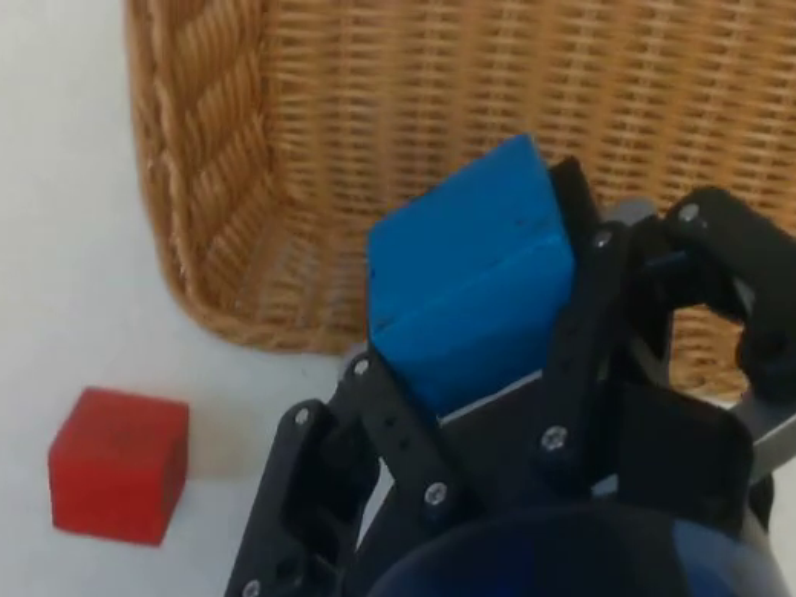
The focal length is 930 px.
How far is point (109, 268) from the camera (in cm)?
40.7
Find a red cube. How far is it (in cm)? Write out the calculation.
Pixel: (118, 455)
Edge pixels: (105, 536), (129, 394)
Apparent span = √((129 - 105)² + (536 - 394)²) = 144 px
Physical span ≈ 6.6 cm
Depth = focal length · physical span / apparent span = 930 · 6.6 / 144 = 42.6 cm
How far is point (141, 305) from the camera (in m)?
0.416
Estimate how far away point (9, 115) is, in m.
0.371
